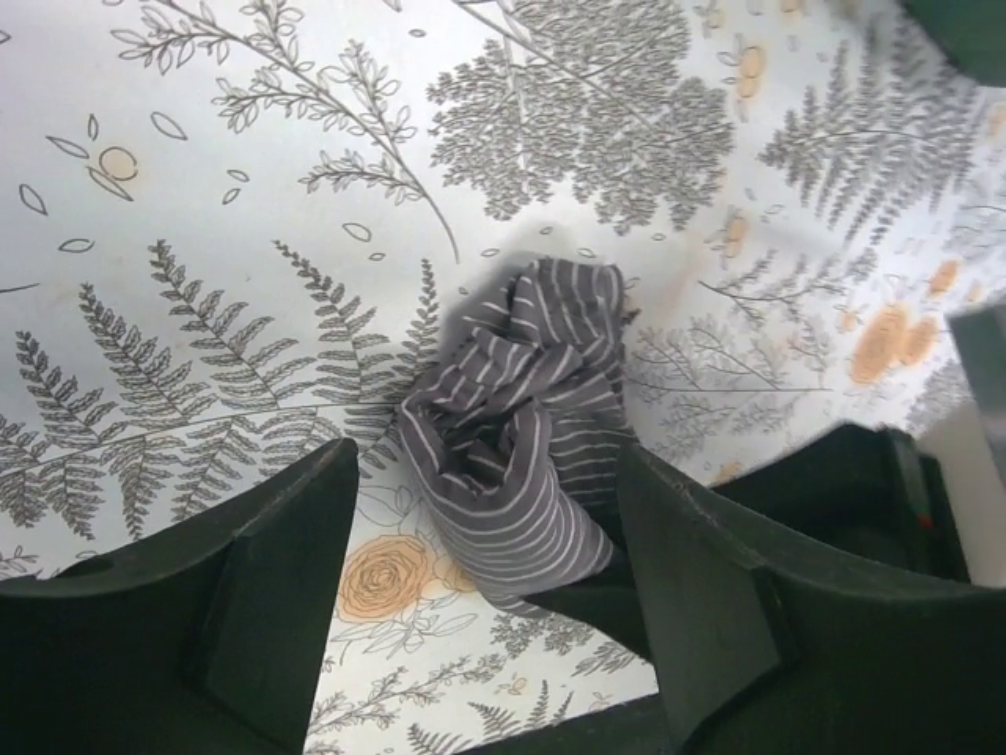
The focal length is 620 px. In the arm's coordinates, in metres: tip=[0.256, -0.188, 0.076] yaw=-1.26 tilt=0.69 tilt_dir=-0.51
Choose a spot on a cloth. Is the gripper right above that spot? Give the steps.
Cloth: at (514, 431)
Spot straight below the gripper: (390, 372)
Offset right in the picture: about 0.032 m
Offset up in the picture: about -0.019 m
Picture right, in the arm's axes = (cos(yaw), sin(yaw)) = (cos(-1.26), sin(-1.26)) = (0.306, -0.952)
Picture up, in the arm's axes = (-sin(yaw), cos(yaw)) = (0.952, 0.306)
Move = offset right * picture right + offset up * picture up = 0.032 * (0.306, -0.952) + (-0.019) * (0.952, 0.306) = (-0.008, -0.036) m
Target = tip + move = (0.256, -0.188) + (-0.008, -0.036) = (0.248, -0.224) m
Length of the move = sqrt((-0.008)^2 + (-0.036)^2) = 0.037 m
Lined up (within 0.02 m)? 0.037 >= 0.02, so no
